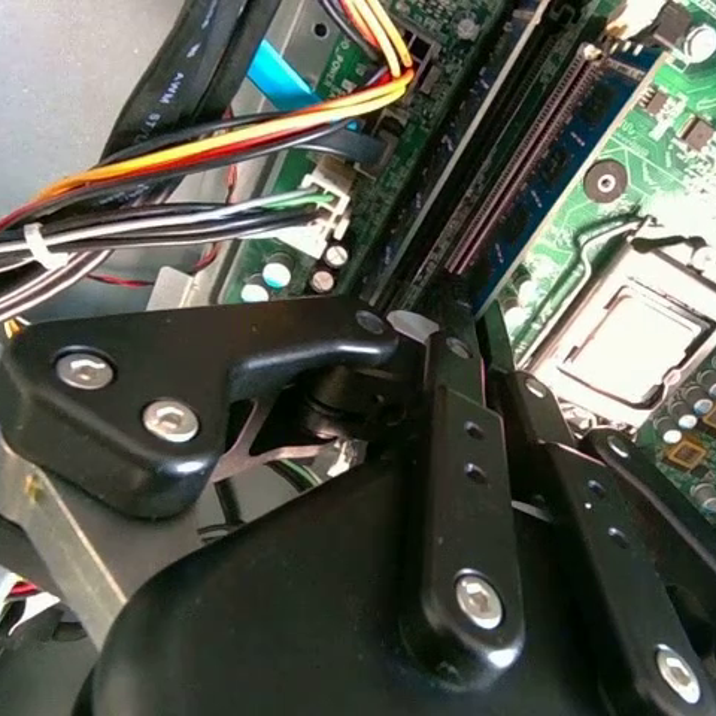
the processor socket at pixel (649, 319) width across: 55 mm
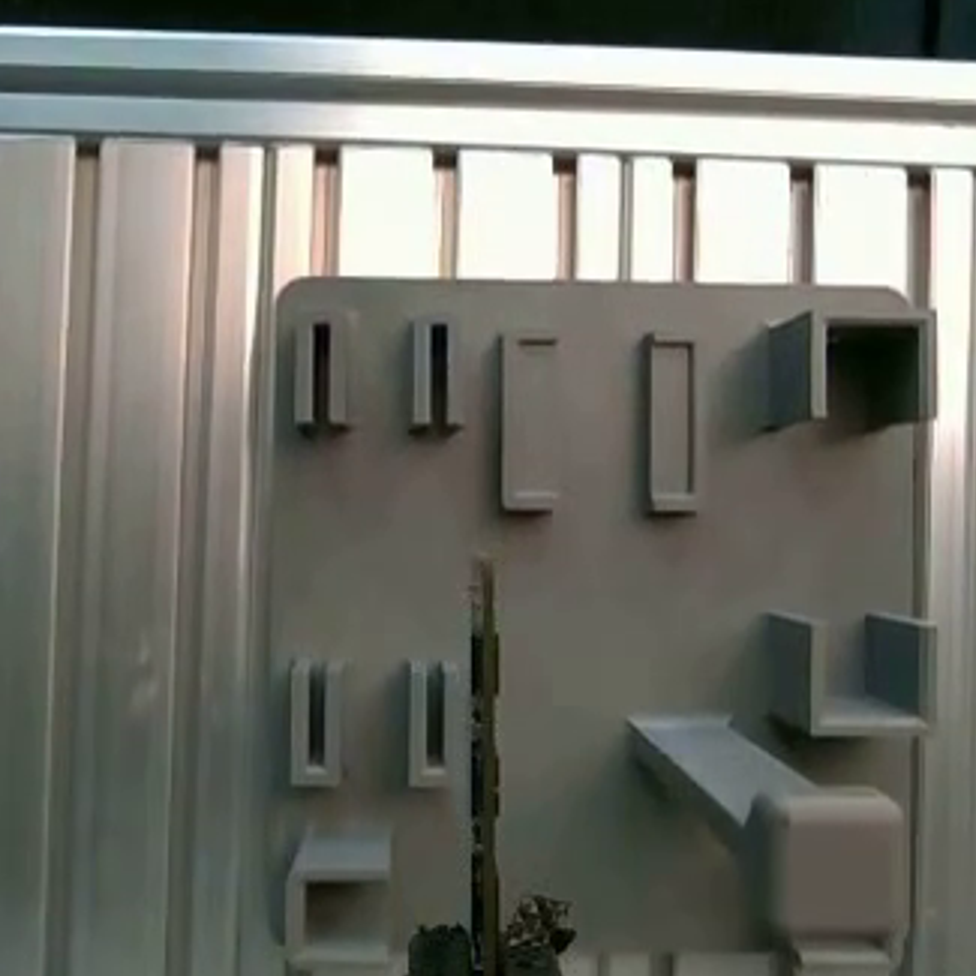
the grey holder tray at pixel (680, 463) width across: 200 mm
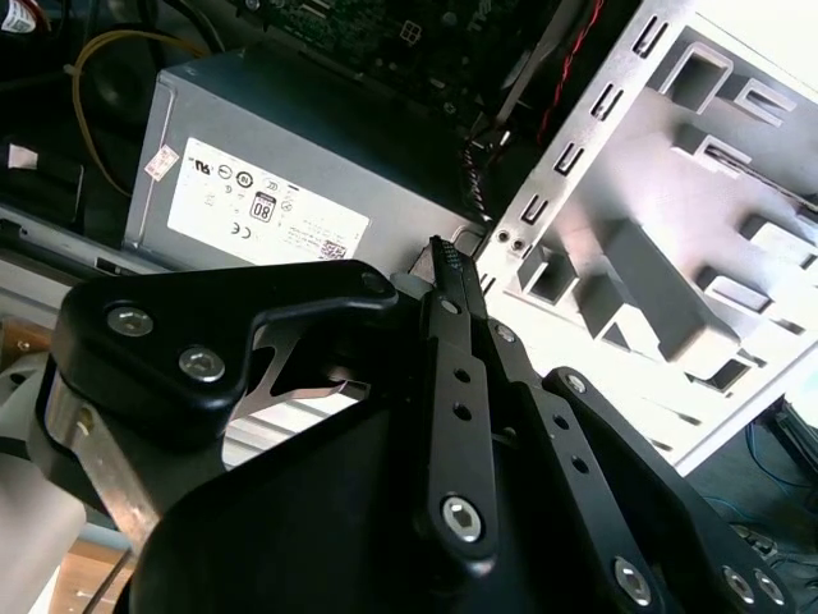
the grey holder block at pixel (697, 342) width across: 30 mm
